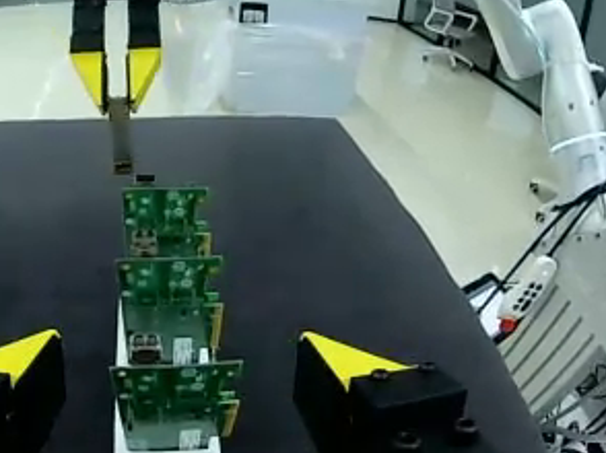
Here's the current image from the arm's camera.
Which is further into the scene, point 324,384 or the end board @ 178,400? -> end board @ 178,400
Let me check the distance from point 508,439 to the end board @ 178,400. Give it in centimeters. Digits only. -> 32.4
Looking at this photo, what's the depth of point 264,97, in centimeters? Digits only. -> 245.5
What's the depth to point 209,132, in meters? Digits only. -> 0.700
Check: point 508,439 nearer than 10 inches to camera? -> no
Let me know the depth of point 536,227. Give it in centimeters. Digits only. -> 219.1
